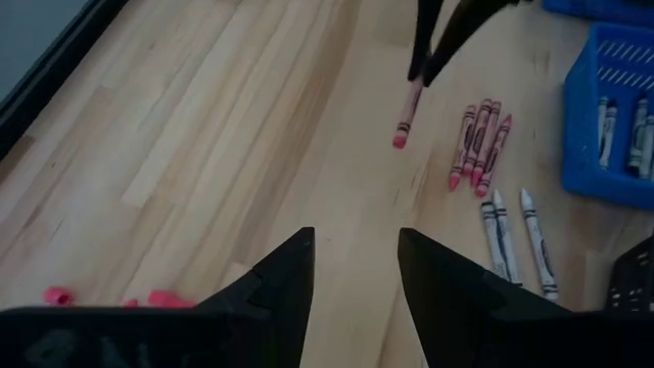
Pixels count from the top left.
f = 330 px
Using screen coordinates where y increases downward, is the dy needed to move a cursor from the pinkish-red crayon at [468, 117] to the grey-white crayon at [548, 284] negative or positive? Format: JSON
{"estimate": "positive"}
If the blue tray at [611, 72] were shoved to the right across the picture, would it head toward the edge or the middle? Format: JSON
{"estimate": "the edge"}
